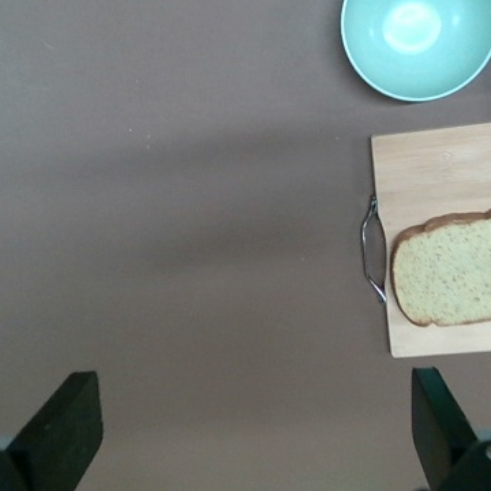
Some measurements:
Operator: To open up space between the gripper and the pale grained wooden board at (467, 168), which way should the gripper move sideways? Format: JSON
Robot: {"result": "left"}
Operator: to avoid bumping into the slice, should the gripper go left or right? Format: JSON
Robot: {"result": "left"}
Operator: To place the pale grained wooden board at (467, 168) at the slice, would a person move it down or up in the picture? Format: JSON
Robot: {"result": "down"}
